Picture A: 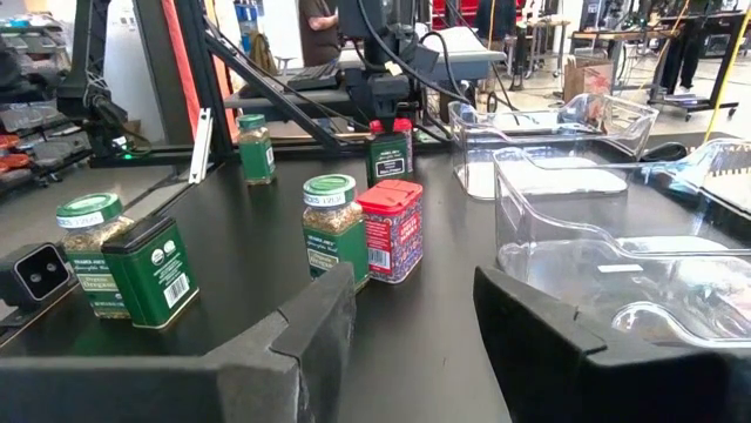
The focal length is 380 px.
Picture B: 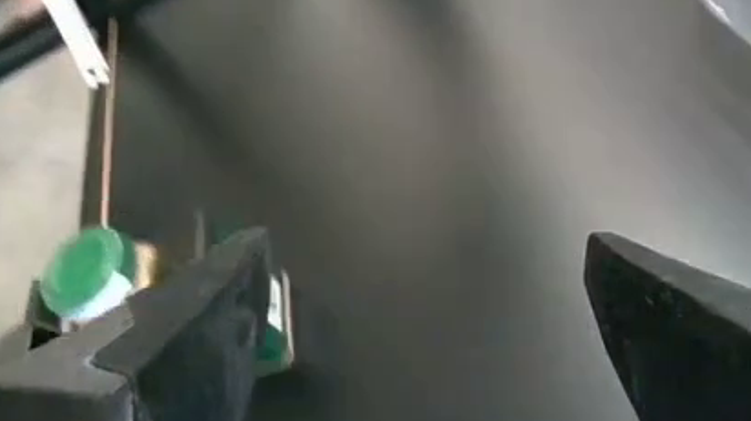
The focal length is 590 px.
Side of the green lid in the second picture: left.
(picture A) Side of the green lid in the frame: left.
